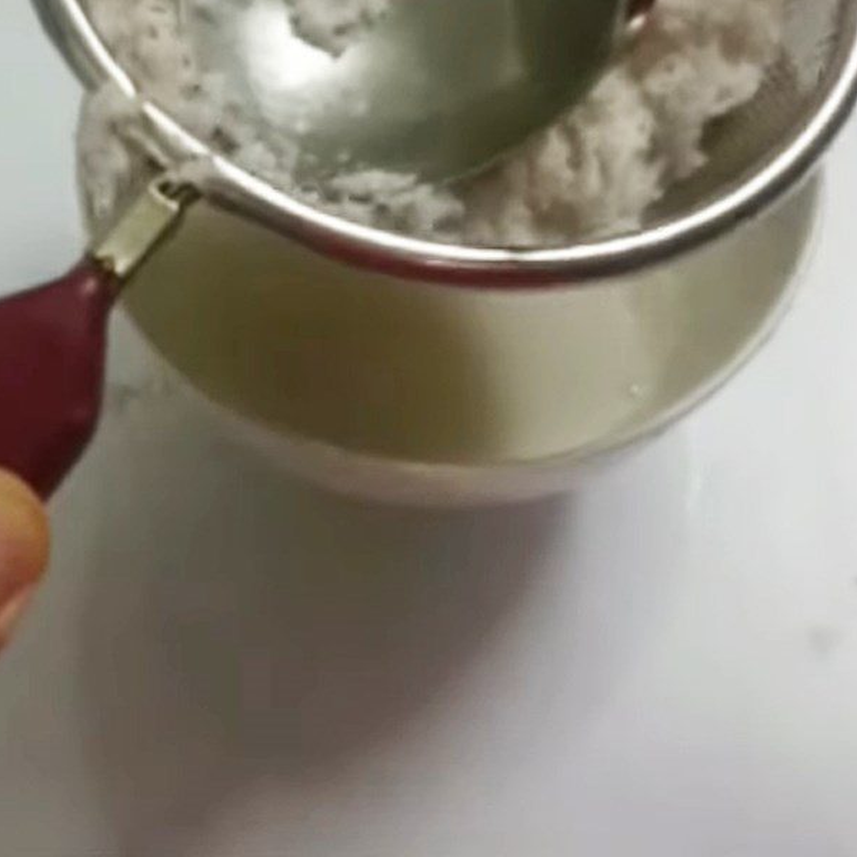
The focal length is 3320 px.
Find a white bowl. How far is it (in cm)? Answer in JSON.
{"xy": [457, 357], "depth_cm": 61.1}
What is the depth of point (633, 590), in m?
0.618
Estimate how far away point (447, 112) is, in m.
0.579
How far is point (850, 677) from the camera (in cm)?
61.2
